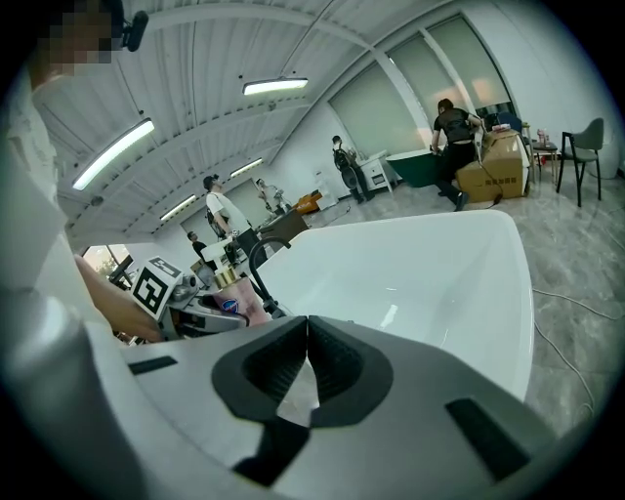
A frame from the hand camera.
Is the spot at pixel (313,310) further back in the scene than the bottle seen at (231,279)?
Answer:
yep
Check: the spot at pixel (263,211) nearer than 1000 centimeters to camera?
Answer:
yep
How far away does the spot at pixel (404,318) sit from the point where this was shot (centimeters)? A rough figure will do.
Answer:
Close to 70 centimeters.
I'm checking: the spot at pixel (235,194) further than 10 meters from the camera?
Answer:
nope
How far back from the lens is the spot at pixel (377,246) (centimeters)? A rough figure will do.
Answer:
86 centimeters or so.
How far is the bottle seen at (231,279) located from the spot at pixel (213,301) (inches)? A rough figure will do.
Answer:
I'd say 3 inches.
